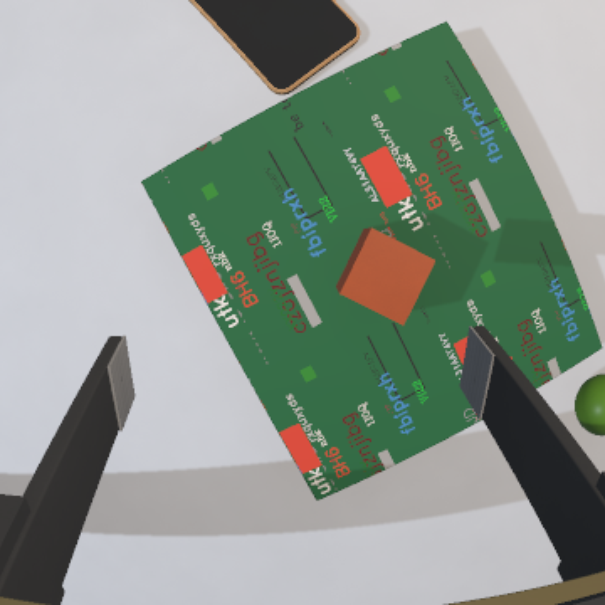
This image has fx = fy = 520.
**Question:** Forward gap along the gripper's axis between gripper tips and the cube seen at (385, 274)?
A) 107 millimeters
B) 62 millimeters
**Answer:** A

**Question:** Forward gap along the gripper's axis between gripper tips and the box seen at (306, 220)?
A) 328 millimeters
B) 34 millimeters
C) 154 millimeters
D) 73 millimeters
**Answer:** C

**Question:** Forward gap along the gripper's axis between gripper tips and the ball seen at (604, 404)?
A) 22 millimeters
B) 100 millimeters
C) 47 millimeters
D) 10 millimeters
**Answer:** B

**Question:** Forward gap along the gripper's axis between gripper tips and the spot at (587, 44)?
A) 422 millimeters
B) 292 millimeters
C) 202 millimeters
D) 140 millimeters
**Answer:** C

**Question:** Forward gap along the gripper's axis between gripper tips and the spot at (189, 173)?
A) 168 millimeters
B) 368 millimeters
**Answer:** A

**Question:** does the gripper need to shift right to line up with the box seen at (306, 220)
A) Yes
B) No
**Answer:** A

**Question:** Is my end effector aligned on the spot at (189, 173) inside 30 millimeters?
A) Yes
B) No
**Answer:** B

**Question:** How far to the left or right of where the gripper is pointing is the cube seen at (385, 274)?
A) left by 51 millimeters
B) right by 51 millimeters
**Answer:** B

